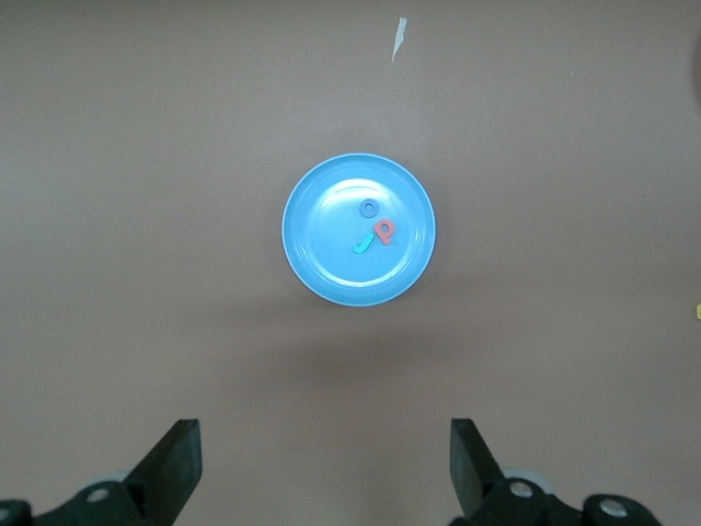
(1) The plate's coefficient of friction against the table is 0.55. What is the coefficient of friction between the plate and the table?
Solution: 0.55
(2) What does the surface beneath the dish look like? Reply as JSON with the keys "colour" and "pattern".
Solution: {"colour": "greyish brown", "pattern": "plain"}
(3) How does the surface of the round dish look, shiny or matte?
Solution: It looks smooth and shiny, with bright reflections of light on it.
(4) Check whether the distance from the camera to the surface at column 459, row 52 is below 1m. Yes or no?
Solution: yes
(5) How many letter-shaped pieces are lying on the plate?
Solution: Three letter-shaped pieces
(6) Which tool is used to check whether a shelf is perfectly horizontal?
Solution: A spirit level
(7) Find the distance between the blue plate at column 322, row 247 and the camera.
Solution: 0.566m
